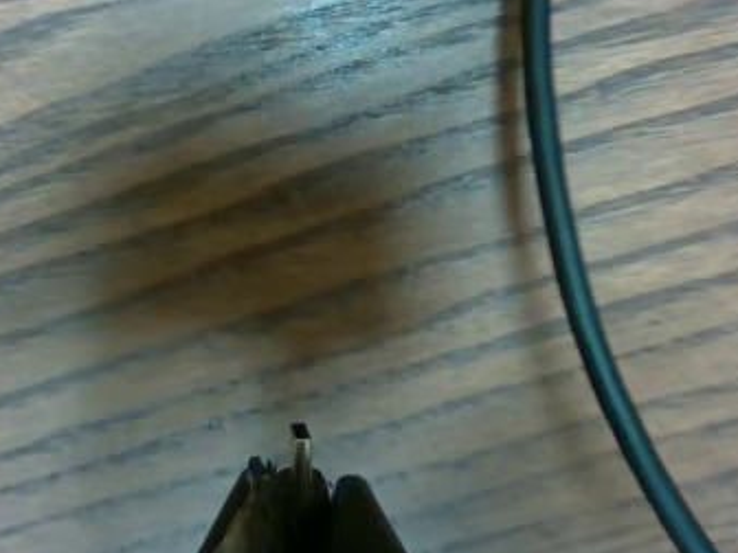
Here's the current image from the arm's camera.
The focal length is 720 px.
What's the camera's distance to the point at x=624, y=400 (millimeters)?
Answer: 123
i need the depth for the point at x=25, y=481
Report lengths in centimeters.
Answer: 12.3
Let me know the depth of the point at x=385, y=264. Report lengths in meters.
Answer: 0.123
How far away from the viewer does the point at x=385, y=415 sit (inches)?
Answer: 5.0
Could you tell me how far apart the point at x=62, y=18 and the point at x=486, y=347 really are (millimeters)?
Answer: 90
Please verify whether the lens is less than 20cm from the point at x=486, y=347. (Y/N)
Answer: Y.
